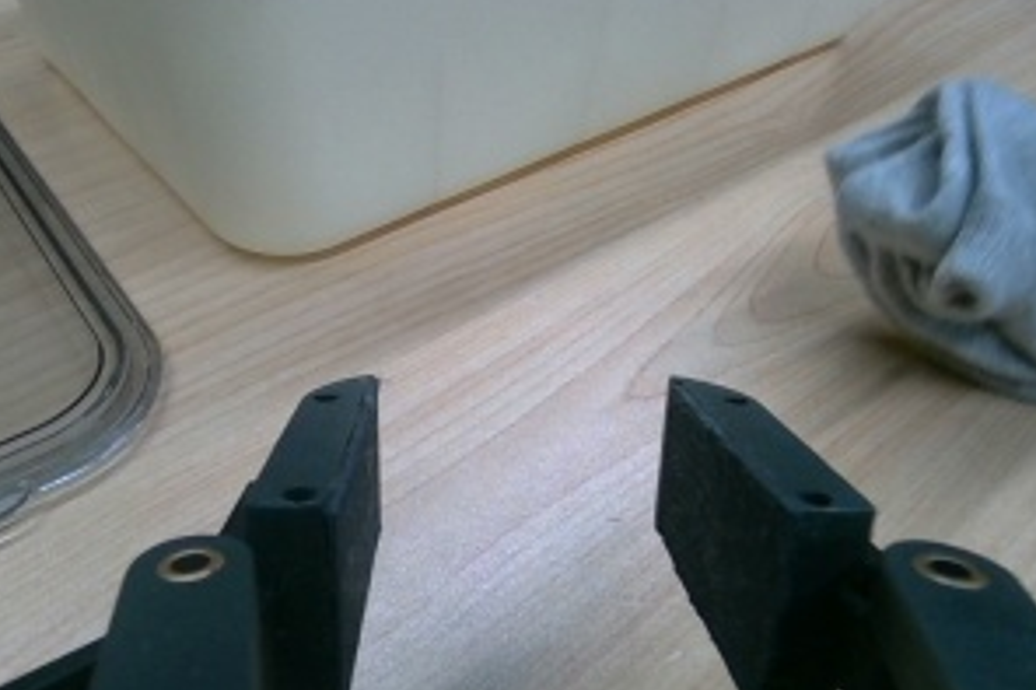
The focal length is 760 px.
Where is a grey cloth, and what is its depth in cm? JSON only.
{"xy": [995, 201], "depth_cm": 14.0}
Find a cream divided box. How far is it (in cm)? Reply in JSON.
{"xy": [320, 99], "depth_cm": 16.7}
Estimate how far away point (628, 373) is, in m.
0.174
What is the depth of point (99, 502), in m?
0.146
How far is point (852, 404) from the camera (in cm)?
16.8
